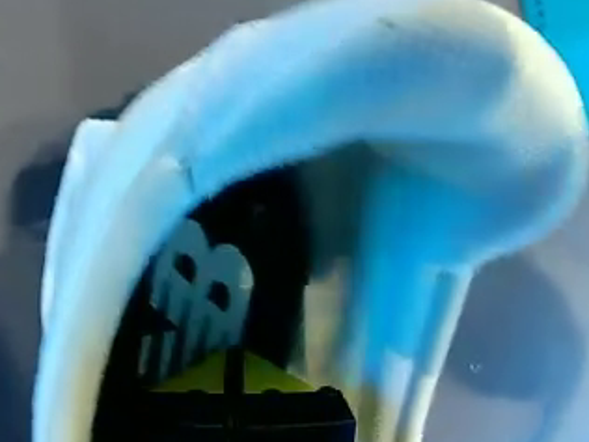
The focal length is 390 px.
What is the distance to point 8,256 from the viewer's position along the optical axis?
0.338 feet

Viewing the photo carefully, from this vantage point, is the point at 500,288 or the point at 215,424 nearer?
the point at 215,424

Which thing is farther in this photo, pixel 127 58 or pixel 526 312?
pixel 526 312

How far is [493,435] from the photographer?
0.255 m

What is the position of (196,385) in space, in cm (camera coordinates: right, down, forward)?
(-2.3, 4.1, 8.8)

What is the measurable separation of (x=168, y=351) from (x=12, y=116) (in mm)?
92

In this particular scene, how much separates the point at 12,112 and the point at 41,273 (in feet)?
0.182

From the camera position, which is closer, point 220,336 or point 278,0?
point 220,336

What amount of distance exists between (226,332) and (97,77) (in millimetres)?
95

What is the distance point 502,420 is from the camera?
0.259 meters

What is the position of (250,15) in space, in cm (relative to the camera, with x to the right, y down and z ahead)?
(-1.6, -8.4, 14.4)

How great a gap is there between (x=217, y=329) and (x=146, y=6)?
0.382ft

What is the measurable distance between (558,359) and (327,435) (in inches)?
14.41

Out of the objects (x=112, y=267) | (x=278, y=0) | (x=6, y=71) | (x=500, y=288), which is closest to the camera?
(x=112, y=267)

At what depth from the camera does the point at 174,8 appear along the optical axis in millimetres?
129

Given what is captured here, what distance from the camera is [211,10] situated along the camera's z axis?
0.446 feet

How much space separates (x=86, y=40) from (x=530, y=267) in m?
0.308

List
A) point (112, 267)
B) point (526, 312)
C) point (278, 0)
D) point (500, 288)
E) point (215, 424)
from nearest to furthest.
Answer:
point (112, 267)
point (215, 424)
point (278, 0)
point (500, 288)
point (526, 312)

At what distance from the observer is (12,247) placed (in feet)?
0.341

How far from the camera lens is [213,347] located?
104 millimetres

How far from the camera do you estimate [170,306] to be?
9.5 cm

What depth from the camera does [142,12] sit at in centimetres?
12.3

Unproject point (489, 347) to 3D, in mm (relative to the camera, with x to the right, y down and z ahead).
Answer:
(134, 85, 234)
